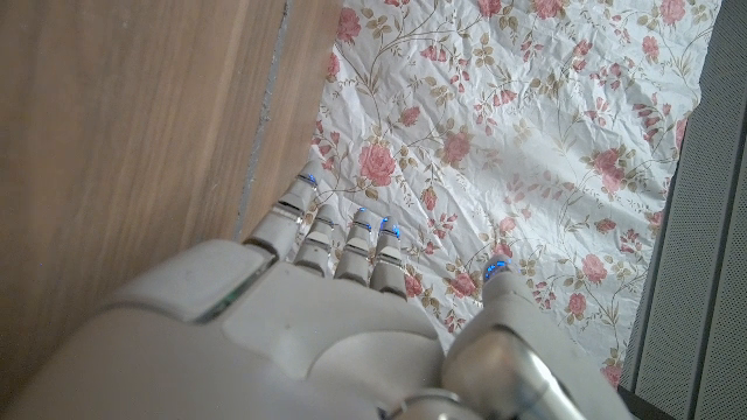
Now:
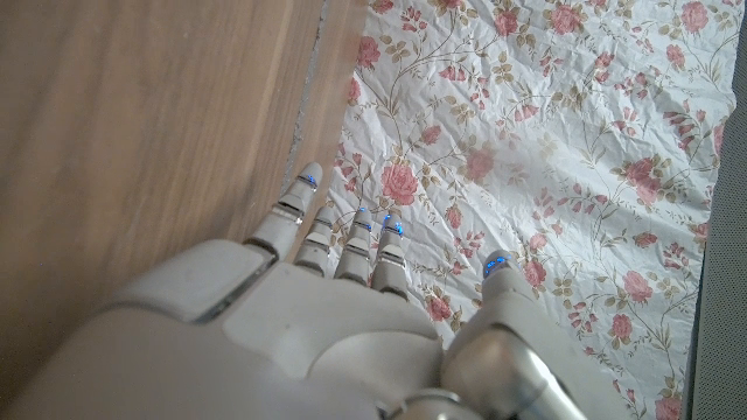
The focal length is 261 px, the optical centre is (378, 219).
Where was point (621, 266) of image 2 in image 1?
[582, 250]
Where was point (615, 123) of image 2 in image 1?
[588, 112]
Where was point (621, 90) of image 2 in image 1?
[596, 80]
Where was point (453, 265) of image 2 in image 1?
[426, 245]
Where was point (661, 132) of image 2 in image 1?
[629, 123]
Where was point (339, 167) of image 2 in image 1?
[316, 145]
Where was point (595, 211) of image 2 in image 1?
[562, 198]
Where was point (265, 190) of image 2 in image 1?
[228, 172]
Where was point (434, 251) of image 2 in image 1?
[409, 231]
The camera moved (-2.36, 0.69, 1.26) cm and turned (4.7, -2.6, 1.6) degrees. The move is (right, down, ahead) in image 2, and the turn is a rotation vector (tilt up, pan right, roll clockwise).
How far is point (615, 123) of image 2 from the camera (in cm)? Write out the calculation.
Same point in image 1: (588, 112)
Lens distortion: small, but non-square pixels can throw off triangulation
Depth by eye ≈ 55.6 cm
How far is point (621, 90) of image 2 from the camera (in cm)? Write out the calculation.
Same point in image 1: (596, 80)
Lens distortion: small, but non-square pixels can throw off triangulation
Depth by eye ≈ 55.1 cm
